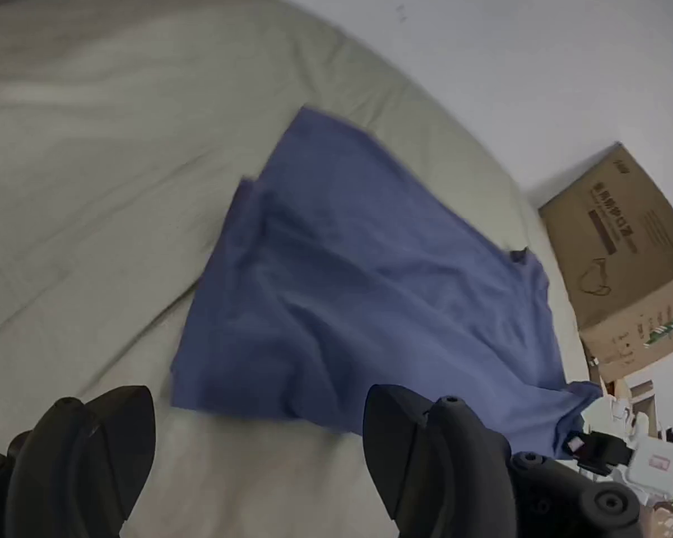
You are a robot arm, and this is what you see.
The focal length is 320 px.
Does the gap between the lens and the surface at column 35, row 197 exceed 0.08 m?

yes

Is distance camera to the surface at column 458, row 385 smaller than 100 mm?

no

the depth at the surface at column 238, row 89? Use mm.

Depth: 311 mm.

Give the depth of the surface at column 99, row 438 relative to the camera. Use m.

Roughly 0.058 m from the viewpoint.

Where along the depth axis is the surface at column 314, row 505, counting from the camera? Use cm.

Its depth is about 16.0 cm.

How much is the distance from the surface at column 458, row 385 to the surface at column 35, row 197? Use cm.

~36.5 cm

